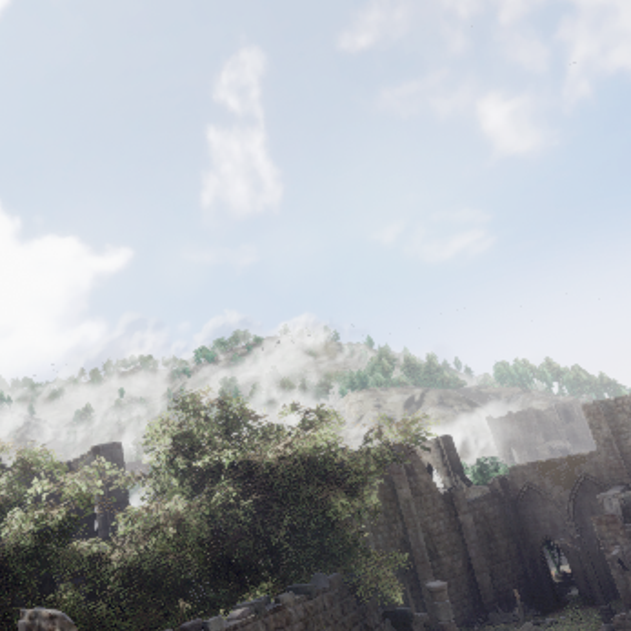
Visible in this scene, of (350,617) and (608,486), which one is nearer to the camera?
(350,617)

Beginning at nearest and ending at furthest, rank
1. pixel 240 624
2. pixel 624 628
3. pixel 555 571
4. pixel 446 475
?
pixel 240 624
pixel 624 628
pixel 446 475
pixel 555 571

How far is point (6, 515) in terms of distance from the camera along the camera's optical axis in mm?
14796

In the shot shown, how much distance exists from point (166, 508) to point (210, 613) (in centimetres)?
389

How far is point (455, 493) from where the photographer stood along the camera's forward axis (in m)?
47.9

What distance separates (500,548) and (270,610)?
37.0 m

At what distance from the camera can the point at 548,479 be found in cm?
4970

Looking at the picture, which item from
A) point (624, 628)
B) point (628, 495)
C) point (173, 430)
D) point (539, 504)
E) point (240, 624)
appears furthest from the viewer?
point (539, 504)

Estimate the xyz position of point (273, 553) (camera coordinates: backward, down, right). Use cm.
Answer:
(-2273, 889, -181)

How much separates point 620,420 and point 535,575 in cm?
1330

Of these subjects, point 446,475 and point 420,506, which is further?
point 446,475

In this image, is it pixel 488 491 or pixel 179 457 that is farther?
pixel 488 491

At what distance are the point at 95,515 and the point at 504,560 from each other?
31.3m

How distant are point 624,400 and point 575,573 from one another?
13.2 meters

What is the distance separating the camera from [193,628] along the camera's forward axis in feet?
47.2

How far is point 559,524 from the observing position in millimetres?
49141

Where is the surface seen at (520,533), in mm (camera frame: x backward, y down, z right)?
(-49618, 16627, 15157)

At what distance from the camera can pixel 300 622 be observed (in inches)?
674

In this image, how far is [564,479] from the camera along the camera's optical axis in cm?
4930

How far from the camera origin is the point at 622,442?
4838 centimetres

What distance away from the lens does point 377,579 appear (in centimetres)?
2019

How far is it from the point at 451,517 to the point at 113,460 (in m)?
27.0

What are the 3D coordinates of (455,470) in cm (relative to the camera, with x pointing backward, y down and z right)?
(-5481, 1333, 1155)
